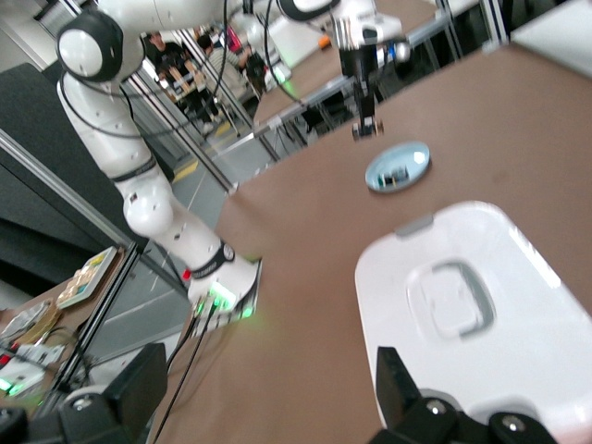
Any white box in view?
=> Yes.
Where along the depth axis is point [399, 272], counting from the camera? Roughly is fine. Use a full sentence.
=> Point [399, 272] sits 22 inches from the camera.
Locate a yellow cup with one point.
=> I can't answer that: there isn't a yellow cup in the photo.
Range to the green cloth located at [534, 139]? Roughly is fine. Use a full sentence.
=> I can't see the green cloth here.
